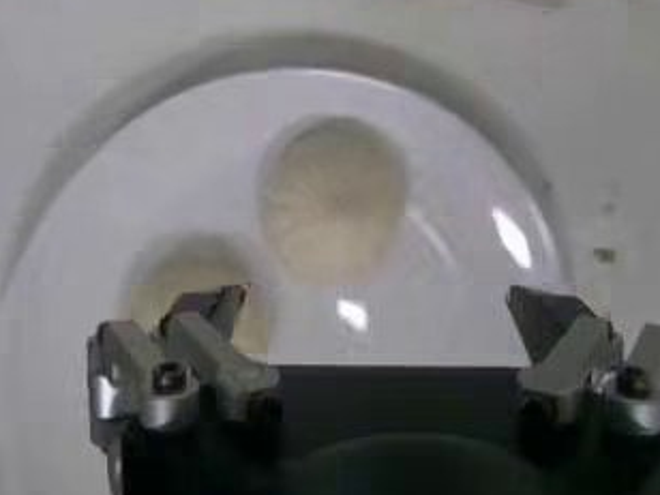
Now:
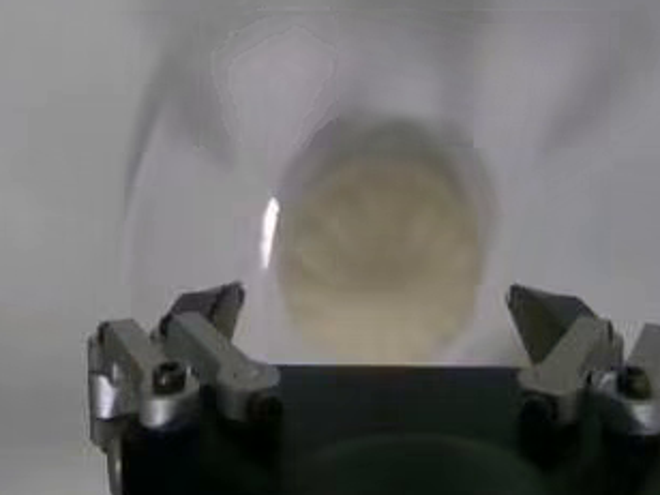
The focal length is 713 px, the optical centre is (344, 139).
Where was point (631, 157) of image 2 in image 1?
[377, 258]
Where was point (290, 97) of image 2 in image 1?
[129, 220]
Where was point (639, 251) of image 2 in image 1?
[384, 325]
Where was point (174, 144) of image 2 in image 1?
[40, 256]
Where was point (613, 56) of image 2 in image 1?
[363, 188]
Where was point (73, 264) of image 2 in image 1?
out of view
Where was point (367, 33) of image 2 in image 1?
[186, 174]
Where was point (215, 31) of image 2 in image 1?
[73, 175]
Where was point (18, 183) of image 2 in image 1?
out of view
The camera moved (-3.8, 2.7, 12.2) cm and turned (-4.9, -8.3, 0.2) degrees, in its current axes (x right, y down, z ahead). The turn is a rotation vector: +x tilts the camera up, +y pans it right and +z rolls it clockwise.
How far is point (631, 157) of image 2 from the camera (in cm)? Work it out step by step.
Same point in image 1: (377, 258)
Lens distortion: small
Corrected for the turn = (377, 258) rotated by (4.9, 8.3, -0.2) degrees = (481, 197)
Disparity in x = 481 - 631 = -150 px
Pixels from centre = 481 - 344 = 137 px
Depth = (focal length · move right - pixels from centre · move ahead) / disparity = (713 · (-3.8) - 137 · 12.2) / (-150) = (-2709.4 - 1671.4) / (-150) = -4380.8 / (-150) = 29.2 cm
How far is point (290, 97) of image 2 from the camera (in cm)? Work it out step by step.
Same point in image 1: (129, 220)
Lens distortion: small
Corrected for the turn = (129, 220) rotated by (4.9, 8.3, -0.2) degrees = (239, 158)
Disparity in y = 158 - 97 = 61 px
Pixels from centre = 158 - 139 = 19 px
Depth = (focal length · move down - pixels from centre · move ahead) / disparity = (713 · 2.7 - 19 · 12.2) / 61 = (1925.1 - 231.8) / 61 = 1693.3 / 61 = 27.8 cm
